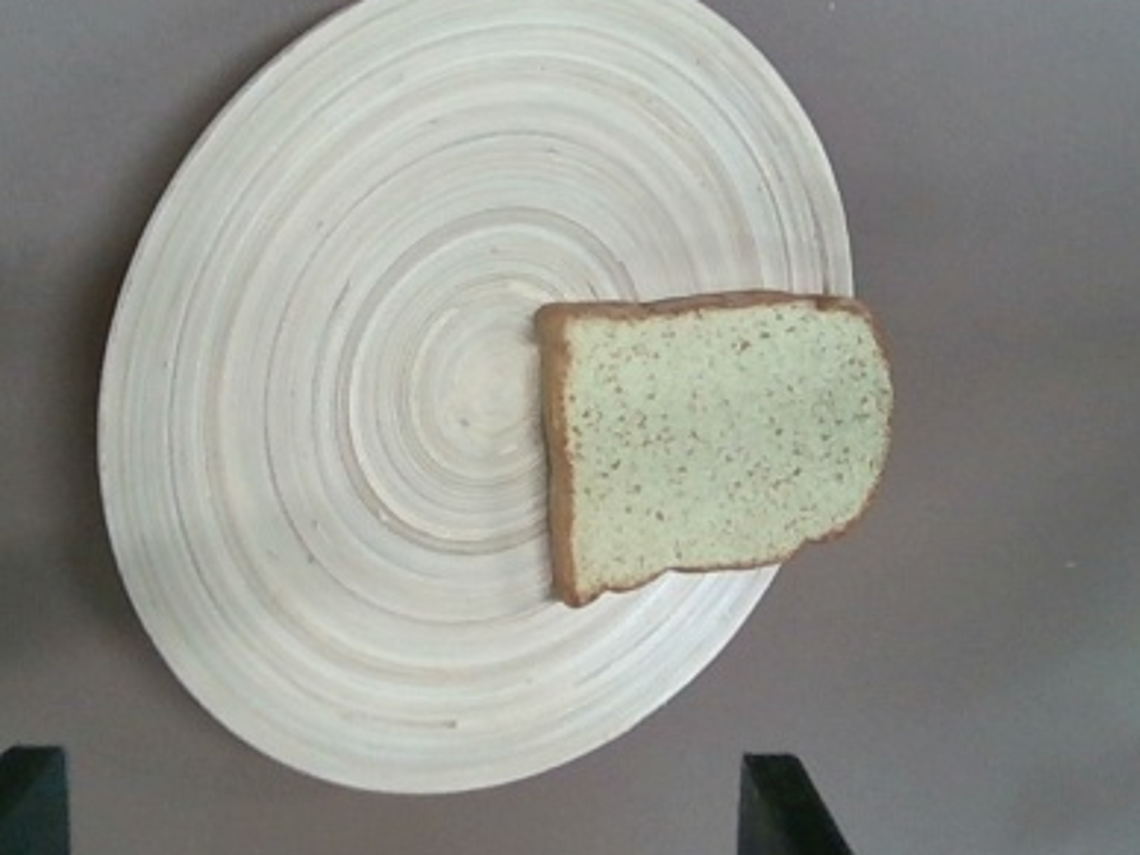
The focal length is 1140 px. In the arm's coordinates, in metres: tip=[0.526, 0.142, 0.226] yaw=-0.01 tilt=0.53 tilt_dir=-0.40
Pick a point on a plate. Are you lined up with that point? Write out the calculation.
Plate: at (512, 133)
Going straight down, the gripper lands at: (116, 395)
Error right in the picture ≈ 0.144 m
Error up in the picture ≈ 0.065 m
Picture right, in the arm's axes = (cos(yaw), sin(yaw)) = (cos(-0.01), sin(-0.01)) = (1.000, -0.010)
Picture up, in the arm's axes = (-sin(yaw), cos(yaw)) = (0.010, 1.000)
Move = error right × picture right + error up × picture up = 0.144 × (1.000, -0.010) + 0.065 × (0.010, 1.000) = (0.145, 0.064) m
New position = tip + move = (0.526, 0.142) + (0.145, 0.064) = (0.671, 0.206) m
Distance to move = √(0.145² + 0.064²) = 0.158 m
Lined up (within 0.02 m)? 0.158 ≥ 0.02, so no
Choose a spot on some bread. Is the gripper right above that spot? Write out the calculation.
Bread: at (715, 427)
Going straight down, the gripper lands at: (116, 395)
Error right in the picture ≈ 0.219 m
Error up in the picture ≈ -0.050 m
Picture right, in the arm's axes = (cos(yaw), sin(yaw)) = (cos(-0.01), sin(-0.01)) = (1.000, -0.010)
Picture up, in the arm's axes = (-sin(yaw), cos(yaw)) = (0.010, 1.000)
Move = error right × picture right + error up × picture up = 0.219 × (1.000, -0.010) + (-0.050) × (0.010, 1.000) = (0.218, -0.052) m
New position = tip + move = (0.526, 0.142) + (0.218, -0.052) = (0.744, 0.090) m
Distance to move = √(0.218² + (-0.052)²) = 0.224 m
Lined up (within 0.02 m)? 0.224 ≥ 0.02, so no
